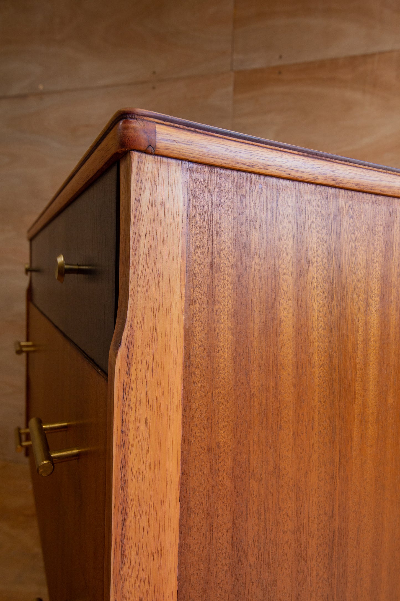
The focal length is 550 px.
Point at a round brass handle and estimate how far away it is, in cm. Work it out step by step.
Position in the image: (69, 269)
Edge pixels: (55, 269), (92, 269)
Span in pixels = 92 − 55 = 37 px
True span ≈ 3.3 cm
Distance from the camera = focal length × true span ÷ span in pixels = 550 × 3.3 ÷ 37 = 49.1 cm
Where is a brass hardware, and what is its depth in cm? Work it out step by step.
Position in the image: (43, 445)
Edge pixels: (27, 428), (60, 462)
Span in pixels = √((60 − 27)² + (462 − 428)²) = 47 px
True span ≈ 4.3 cm
Distance from the camera = focal length × true span ÷ span in pixels = 550 × 4.3 ÷ 47 = 50.3 cm
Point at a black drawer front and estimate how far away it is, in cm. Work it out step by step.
Position in the image: (86, 249)
Edge pixels: (77, 344), (110, 167)
Span in pixels = √((110 − 77)² + (344 − 167)²) = 180 px
True span ≈ 16.6 cm
Distance from the camera = focal length × true span ÷ span in pixels = 550 × 16.6 ÷ 180 = 50.7 cm
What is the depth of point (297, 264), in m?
0.47
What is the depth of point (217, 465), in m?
0.44
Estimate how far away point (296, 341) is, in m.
0.47
